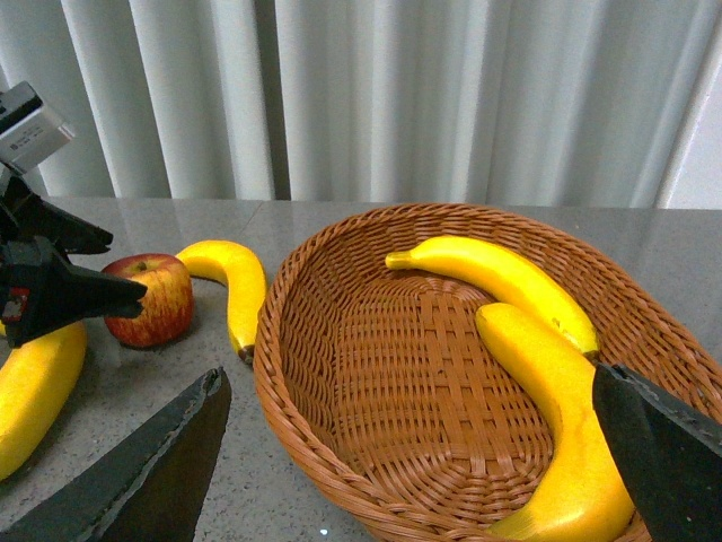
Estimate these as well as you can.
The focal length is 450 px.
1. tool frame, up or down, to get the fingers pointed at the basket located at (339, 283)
Down
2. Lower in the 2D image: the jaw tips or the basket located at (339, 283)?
The jaw tips
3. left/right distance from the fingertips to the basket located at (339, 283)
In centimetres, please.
Left by 2.9 cm
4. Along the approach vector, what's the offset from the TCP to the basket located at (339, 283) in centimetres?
25.7 cm
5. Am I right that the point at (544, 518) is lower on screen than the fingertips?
Yes
